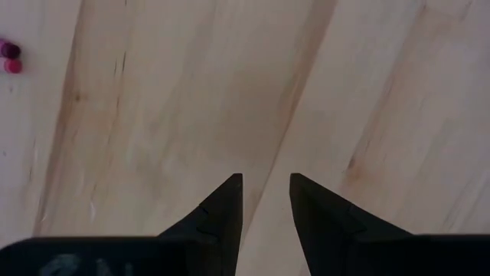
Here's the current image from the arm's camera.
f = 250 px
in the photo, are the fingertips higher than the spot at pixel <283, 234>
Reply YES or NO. YES
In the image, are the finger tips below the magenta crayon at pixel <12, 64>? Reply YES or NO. YES
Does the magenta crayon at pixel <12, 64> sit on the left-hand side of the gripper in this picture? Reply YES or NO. YES
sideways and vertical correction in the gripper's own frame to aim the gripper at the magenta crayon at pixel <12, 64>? left by 146mm; up by 48mm
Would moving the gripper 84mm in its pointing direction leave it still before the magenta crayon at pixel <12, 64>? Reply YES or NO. NO
